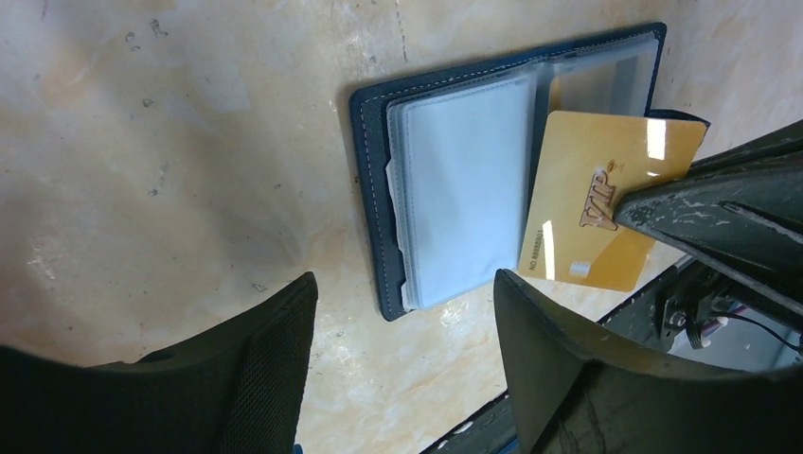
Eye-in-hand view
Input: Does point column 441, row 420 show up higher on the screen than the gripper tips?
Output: no
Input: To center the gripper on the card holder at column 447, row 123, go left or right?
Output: right
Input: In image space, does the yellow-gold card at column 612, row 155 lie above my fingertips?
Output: yes
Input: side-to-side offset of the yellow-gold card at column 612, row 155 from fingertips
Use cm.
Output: right: 7.9 centimetres
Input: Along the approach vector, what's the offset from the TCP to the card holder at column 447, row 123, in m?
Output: 0.040 metres
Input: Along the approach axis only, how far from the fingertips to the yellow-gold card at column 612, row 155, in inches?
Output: 1.7 inches
